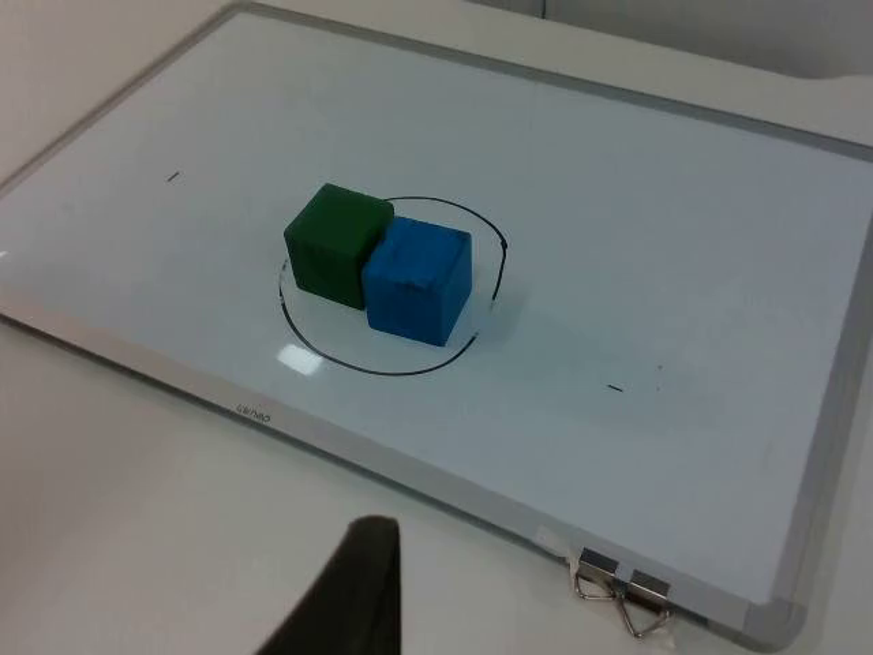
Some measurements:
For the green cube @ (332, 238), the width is 0.053 meters.
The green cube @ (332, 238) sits 0.482 meters from the camera.
